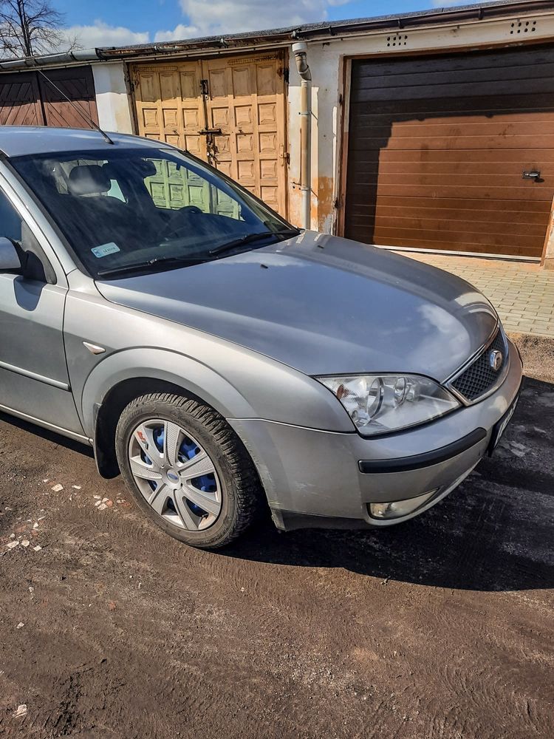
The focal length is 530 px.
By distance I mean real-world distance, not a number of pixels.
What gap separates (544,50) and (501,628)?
23.3 feet

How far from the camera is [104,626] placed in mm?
2082

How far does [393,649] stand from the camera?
196cm

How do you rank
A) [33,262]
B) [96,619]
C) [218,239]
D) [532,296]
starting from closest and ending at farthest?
[96,619], [33,262], [218,239], [532,296]

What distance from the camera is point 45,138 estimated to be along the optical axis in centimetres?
291

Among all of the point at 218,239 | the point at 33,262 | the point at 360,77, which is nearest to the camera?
the point at 33,262

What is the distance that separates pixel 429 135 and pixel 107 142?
5.81 metres

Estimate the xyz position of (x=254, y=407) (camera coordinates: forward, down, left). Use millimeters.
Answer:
(1987, 142, 84)

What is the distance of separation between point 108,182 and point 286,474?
1887 mm

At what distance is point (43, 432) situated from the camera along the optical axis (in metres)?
3.45

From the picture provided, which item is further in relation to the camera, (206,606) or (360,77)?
(360,77)

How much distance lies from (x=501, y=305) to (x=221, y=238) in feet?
13.2

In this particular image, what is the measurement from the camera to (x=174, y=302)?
2223 mm

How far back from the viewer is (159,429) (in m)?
2.35

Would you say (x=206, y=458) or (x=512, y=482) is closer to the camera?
(x=206, y=458)

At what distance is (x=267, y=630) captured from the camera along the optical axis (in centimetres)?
206

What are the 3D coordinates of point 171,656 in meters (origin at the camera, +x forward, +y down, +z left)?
(1.95, 1.05, 0.39)

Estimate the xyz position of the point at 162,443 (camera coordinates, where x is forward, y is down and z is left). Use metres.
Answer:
(2.34, 0.33, 0.50)

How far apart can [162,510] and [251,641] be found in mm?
740

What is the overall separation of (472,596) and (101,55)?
9956mm

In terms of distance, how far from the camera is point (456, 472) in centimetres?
212

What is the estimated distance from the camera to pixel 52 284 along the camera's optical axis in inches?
96.3

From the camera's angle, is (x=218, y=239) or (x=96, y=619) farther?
(x=218, y=239)
